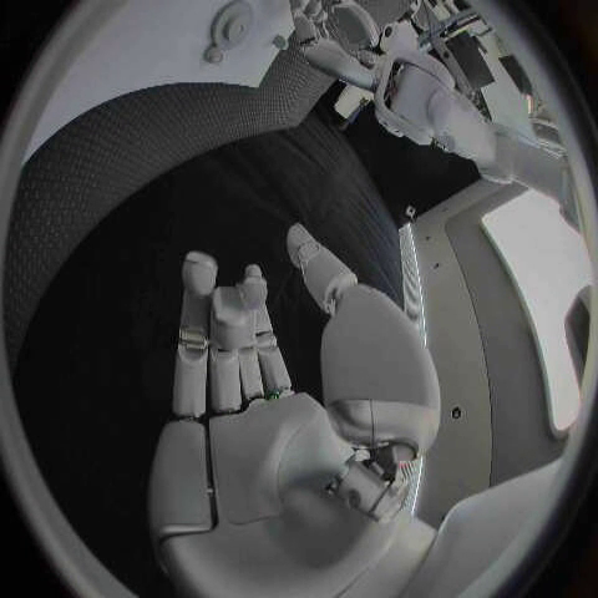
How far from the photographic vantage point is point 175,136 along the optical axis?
7.32 inches

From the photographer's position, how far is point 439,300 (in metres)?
1.474

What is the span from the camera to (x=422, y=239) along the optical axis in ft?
6.640

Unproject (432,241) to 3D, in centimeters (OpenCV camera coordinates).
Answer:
(196.3, -65.6, 185.0)

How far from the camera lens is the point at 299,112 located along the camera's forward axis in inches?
19.57

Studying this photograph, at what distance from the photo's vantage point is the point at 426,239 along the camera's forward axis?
1.963m

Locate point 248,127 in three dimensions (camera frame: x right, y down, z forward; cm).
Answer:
(-12.3, -36.9, 35.3)

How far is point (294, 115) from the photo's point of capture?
488 millimetres

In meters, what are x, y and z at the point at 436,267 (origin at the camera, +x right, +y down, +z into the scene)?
(1.796, -0.320, 1.659)

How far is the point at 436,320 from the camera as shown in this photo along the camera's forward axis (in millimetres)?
1418

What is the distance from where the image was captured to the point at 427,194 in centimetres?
200.5

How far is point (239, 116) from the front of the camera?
287 mm
